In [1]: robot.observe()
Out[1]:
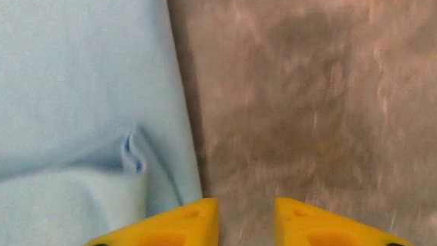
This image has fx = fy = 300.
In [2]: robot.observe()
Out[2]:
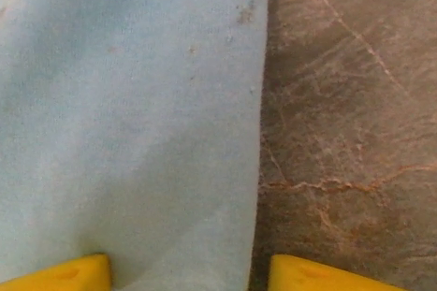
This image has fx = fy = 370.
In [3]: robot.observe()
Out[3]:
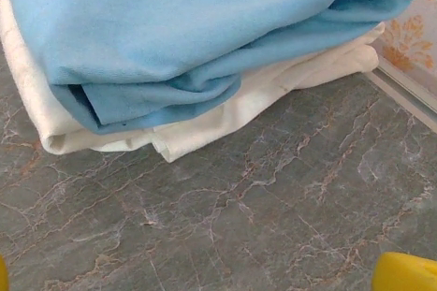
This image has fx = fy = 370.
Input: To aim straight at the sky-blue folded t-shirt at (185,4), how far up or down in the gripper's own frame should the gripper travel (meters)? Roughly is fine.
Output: The sky-blue folded t-shirt at (185,4) is 0.05 m up.
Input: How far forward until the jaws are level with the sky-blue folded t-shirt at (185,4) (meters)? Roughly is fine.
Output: 0.11 m in the pointing direction.
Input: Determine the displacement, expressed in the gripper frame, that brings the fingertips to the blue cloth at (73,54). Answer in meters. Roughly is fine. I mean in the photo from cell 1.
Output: 0.06 m left, 0.04 m up and 0.04 m forward from the fingertips.
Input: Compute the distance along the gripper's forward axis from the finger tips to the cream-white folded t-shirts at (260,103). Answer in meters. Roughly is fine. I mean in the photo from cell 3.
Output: The cream-white folded t-shirts at (260,103) is 0.13 m ahead.
